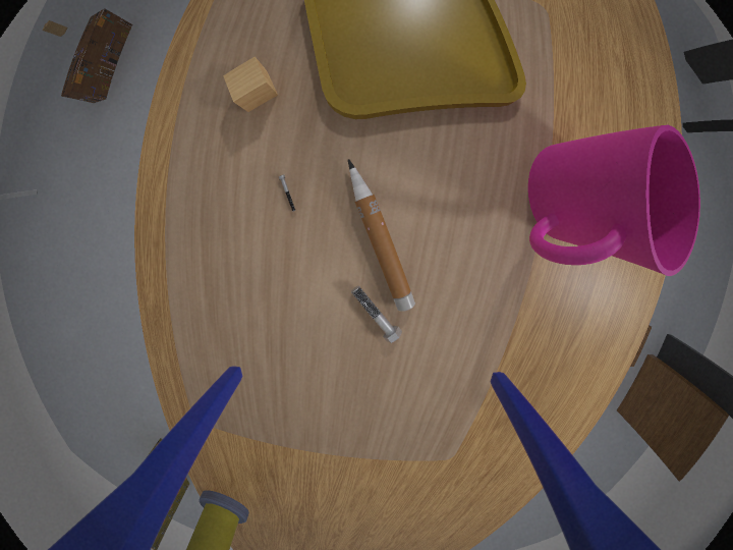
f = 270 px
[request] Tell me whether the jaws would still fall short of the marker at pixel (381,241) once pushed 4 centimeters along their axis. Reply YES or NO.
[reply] YES
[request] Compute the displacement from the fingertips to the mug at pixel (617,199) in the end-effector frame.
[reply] 12.5 centimeters right, 7.3 centimeters up and 2.3 centimeters forward, gripper frame.
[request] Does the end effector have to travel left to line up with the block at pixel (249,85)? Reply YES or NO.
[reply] YES
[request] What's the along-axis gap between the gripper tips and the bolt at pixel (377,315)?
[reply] It's 10.0 centimeters.
